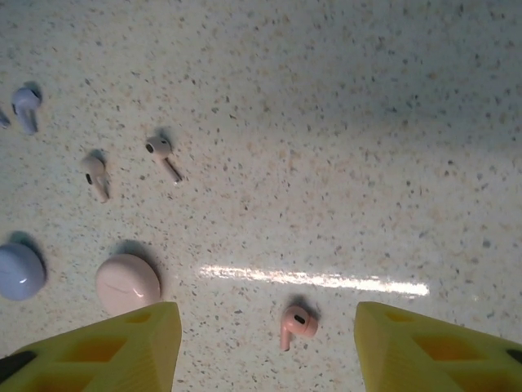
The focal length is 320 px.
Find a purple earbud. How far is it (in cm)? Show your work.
Pixel: (26, 104)
Edges: (22, 126), (28, 87)
Size in pixels = sqrt((28 - 22)^2 + (126 - 87)^2) = 39 px
Physical size: about 2.8 cm
Distance = focal length * physical size / size in pixels = 320 * 2.8 / 39 = 23.0 cm
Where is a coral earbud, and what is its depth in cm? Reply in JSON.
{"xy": [298, 324], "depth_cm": 18.5}
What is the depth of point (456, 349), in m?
0.07
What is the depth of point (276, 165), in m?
0.18
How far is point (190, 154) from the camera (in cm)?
20.0
